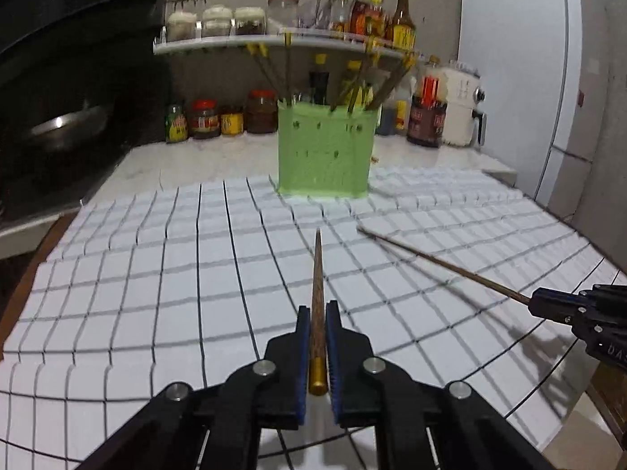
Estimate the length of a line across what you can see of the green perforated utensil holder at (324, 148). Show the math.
Real span: about 13.1 cm
Opposite edges: (278, 147), (371, 152)
Span in the image = sqrt((371 - 278)^2 + (152 - 147)^2) = 93 px
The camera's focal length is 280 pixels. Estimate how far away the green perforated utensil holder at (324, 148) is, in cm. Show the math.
Distance from the camera = focal length * real span / span in the image = 280 * 13.1 / 93 = 39.4 cm
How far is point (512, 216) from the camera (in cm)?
40.7
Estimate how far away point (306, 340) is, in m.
0.097
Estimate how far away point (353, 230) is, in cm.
33.1
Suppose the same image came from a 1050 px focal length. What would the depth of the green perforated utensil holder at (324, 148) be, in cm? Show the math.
Distance from the camera = focal length * real span / span in the image = 1050 * 13.1 / 93 = 147.9 cm
